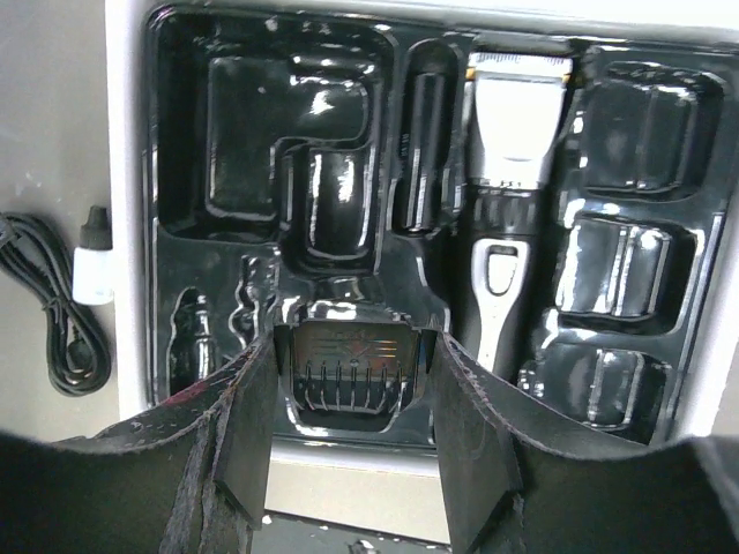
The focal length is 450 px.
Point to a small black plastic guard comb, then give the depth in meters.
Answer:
[346,372], 0.149 meters

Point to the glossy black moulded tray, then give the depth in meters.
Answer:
(243, 127), 0.233 meters

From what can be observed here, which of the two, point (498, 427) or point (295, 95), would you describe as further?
point (295, 95)

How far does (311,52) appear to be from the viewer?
21.3 centimetres

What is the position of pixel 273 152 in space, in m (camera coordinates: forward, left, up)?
(0.237, 0.051, 0.067)

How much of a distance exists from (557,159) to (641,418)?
0.13m

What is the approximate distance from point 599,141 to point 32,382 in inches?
13.67

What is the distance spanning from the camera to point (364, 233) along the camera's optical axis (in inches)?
9.16

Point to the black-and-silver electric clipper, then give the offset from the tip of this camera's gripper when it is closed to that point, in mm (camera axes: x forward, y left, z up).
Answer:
(508, 219), offset (49, -65, 47)

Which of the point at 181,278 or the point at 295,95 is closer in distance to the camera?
the point at 181,278

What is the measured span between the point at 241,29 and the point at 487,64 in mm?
109

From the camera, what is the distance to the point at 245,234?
0.22 meters

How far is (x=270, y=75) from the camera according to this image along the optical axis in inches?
8.96

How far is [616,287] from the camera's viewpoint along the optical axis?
207mm

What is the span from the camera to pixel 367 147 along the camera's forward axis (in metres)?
0.23

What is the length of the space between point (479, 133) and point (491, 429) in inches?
5.97

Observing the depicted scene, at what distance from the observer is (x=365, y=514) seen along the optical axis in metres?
0.29

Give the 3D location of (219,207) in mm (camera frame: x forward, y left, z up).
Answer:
(238, 79, 39)

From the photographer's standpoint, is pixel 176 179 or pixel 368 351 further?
pixel 176 179

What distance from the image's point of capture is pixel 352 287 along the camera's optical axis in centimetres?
21.1
